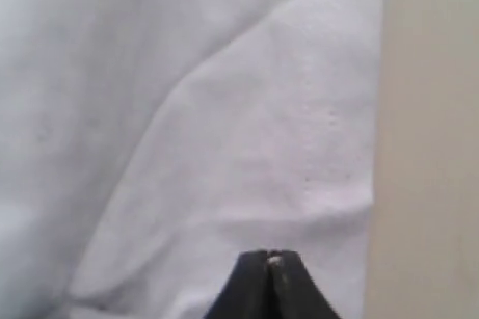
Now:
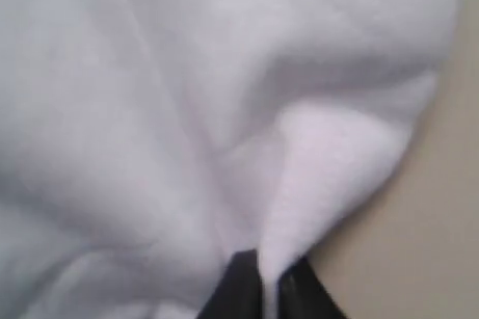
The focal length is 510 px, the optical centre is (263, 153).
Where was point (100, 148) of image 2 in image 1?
[164, 198]
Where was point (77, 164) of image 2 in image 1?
[144, 208]
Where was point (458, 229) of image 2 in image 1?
[419, 287]
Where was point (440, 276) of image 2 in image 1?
out of view
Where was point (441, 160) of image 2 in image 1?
[409, 231]
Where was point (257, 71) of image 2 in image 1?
[288, 154]
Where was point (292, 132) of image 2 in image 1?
[307, 201]
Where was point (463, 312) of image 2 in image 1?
out of view
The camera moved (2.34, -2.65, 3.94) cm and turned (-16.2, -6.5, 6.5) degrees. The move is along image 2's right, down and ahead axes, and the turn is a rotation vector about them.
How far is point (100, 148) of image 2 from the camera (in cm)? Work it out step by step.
Match in image 1: (164, 198)
Lens distortion: small
With the camera's turn undone = (164, 198) rotated by (16.2, 6.5, -6.5) degrees = (220, 61)
Parallax in x = 220 - 100 = 120 px
Pixels from centre = 220 - 263 = -43 px
Depth = (focal length · move right - pixels from centre · move ahead) / parallax = (510 · 2.34 - (-43) · 3.94) / 120 = (1193.4 - (-169.42)) / 120 = 1362.82 / 120 = 11.4 cm
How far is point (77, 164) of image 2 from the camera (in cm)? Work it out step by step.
Match in image 1: (144, 208)
Lens distortion: small
With the camera's turn undone = (144, 208) rotated by (16.2, 6.5, -6.5) degrees = (202, 73)
Parallax in x = 202 - 77 = 125 px
Pixels from centre = 202 - 263 = -61 px
Depth = (focal length · move right - pixels from centre · move ahead) / parallax = (510 · 2.34 - (-61) · 3.94) / 125 = (1193.4 - (-240.34)) / 125 = 1433.74 / 125 = 11.5 cm
